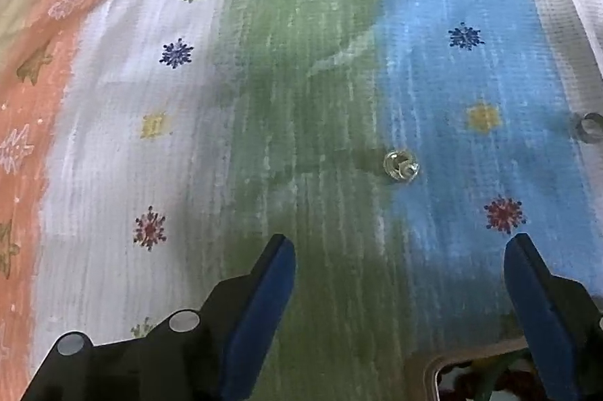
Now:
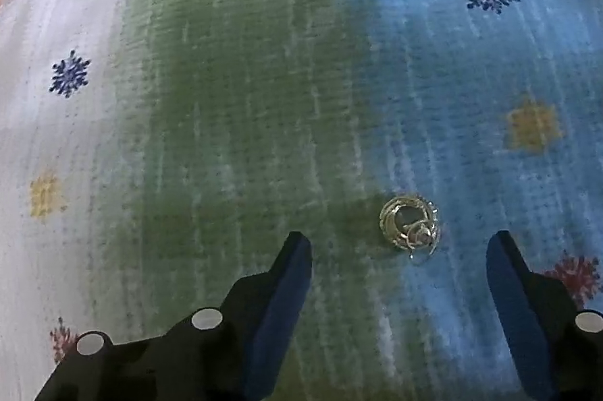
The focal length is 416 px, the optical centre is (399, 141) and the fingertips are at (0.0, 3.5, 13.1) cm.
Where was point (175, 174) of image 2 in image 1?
[255, 123]
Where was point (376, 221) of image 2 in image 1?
[381, 162]
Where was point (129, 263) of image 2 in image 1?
[219, 170]
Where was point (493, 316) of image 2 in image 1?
[450, 227]
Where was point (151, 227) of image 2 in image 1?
[236, 151]
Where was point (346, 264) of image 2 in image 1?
[360, 184]
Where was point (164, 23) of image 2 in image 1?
[252, 31]
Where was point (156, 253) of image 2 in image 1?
[238, 167]
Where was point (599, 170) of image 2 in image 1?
[525, 148]
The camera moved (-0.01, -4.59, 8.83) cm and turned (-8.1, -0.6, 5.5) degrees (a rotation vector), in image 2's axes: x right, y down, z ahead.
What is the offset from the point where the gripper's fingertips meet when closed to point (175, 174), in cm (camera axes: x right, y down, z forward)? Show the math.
Match in image 1: (255, 123)
Lens distortion: noticeable, but triangulation still works here
Corrected for the turn = (255, 123) rotated by (8.1, 0.6, -5.5) degrees = (254, 78)
Parallax in y = 78 − 174 = -96 px
Pixels from centre = 78 − 141 = -63 px
Depth = (focal length × move down − pixels from centre × move ahead) ÷ parallax = (416 × (-4.59) − (-63) × 8.83) ÷ (-96) = (-1909.44 − (-556.29)) ÷ (-96) = -1353.15 ÷ (-96) = 14.1 cm
Right of the camera ≈ -8.5 cm
Down from the camera ≈ 1.2 cm
From the fingertips = (right, down, depth) − fingertips = (-8.5, 1.2, 14.1) − (0.0, 3.5, 13.1) = (-8.5, -2.3, 1.0) cm
Between the fingers? no
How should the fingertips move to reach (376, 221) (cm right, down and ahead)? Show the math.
Match in image 1: (381, 162)
Lens distortion: small
Corrected for the turn = (381, 162) rotated by (8.1, 0.6, -5.5) degrees = (385, 105)
Parallax in y = 105 − 221 = -116 px
Pixels from centre = 105 − 141 = -36 px
Depth = (focal length × move down − pixels from centre × move ahead) ÷ parallax = (416 × (-4.59) − (-36) × 8.83) ÷ (-116) = (-1909.44 − (-317.88)) ÷ (-116) = -1591.56 ÷ (-116) = 13.7 cm
Right of the camera = (x − centre x) × depth ÷ focal length = (376 − 399) × 13.7 ÷ 416 = -0.8 cm
Down from the camera = (y − centre y) × depth ÷ focal length = (221 − 141) × 13.7 ÷ 416 = 2.6 cm
From the fingertips = (right, down, depth) − fingertips = (-0.8, 2.6, 13.7) − (0.0, 3.5, 13.1) = (-0.8, -0.9, 0.6) cm
Between the fingers? maybe
